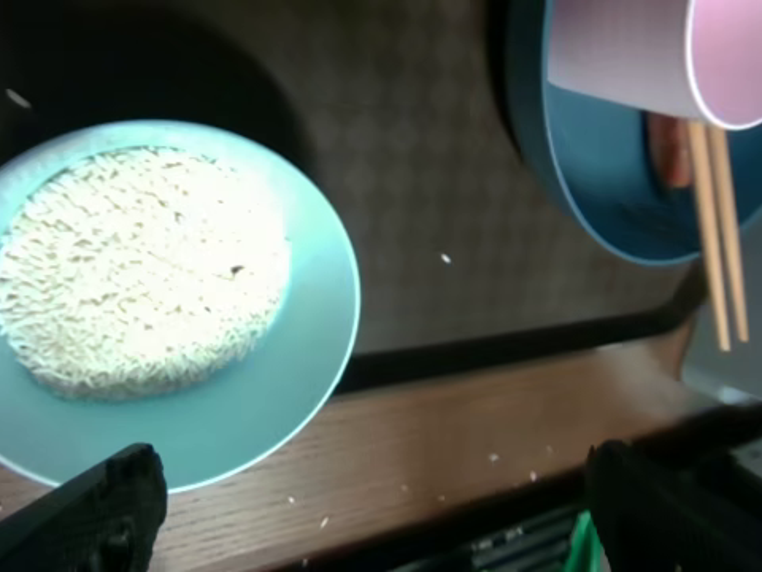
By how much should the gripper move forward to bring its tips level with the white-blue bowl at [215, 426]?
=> roughly 7 centimetres
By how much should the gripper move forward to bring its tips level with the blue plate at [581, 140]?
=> roughly 19 centimetres
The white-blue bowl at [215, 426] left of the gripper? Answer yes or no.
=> yes
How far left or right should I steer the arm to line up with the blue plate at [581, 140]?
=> right: 10 centimetres
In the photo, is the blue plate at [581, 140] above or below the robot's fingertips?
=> above
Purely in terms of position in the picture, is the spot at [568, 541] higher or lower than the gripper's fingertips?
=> lower
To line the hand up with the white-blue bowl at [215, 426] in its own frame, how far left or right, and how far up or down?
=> left: 6 centimetres and down: 6 centimetres
